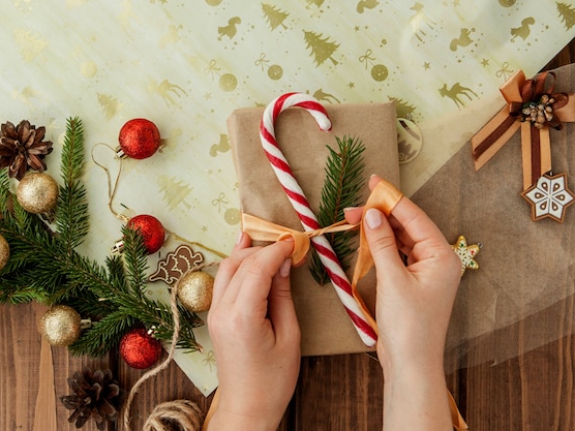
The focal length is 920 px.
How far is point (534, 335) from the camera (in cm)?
75.7
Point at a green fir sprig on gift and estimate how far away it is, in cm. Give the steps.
Pixel: (339, 198)
Opposite edges: (324, 283), (351, 136)
Size in pixels = sqrt((351 - 324)^2 + (283 - 136)^2) = 149 px
Actual size ≈ 11.6 cm
Depth = focal length * actual size / size in pixels = 920 * 11.6 / 149 = 71.6 cm
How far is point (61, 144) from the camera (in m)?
0.76
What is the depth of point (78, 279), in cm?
73.7
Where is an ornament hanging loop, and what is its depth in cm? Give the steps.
Pixel: (109, 182)
Opposite edges: (102, 143), (123, 221)
Size in pixels = sqrt((123 - 102)^2 + (221 - 143)^2) = 81 px
Actual size ≈ 6.7 cm
Depth = focal length * actual size / size in pixels = 920 * 6.7 / 81 = 76.1 cm
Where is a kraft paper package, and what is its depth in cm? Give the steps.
Pixel: (310, 178)
Opposite edges: (304, 110), (325, 353)
Size in pixels = sqrt((325 - 304)^2 + (353 - 110)^2) = 244 px
Actual size ≈ 19.3 cm
Depth = focal length * actual size / size in pixels = 920 * 19.3 / 244 = 72.8 cm
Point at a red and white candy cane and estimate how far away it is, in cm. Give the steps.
Pixel: (305, 207)
Opposite edges: (274, 99), (367, 345)
Size in pixels = sqrt((367 - 274)^2 + (345 - 99)^2) = 263 px
Actual size ≈ 20.4 cm
Depth = focal length * actual size / size in pixels = 920 * 20.4 / 263 = 71.4 cm
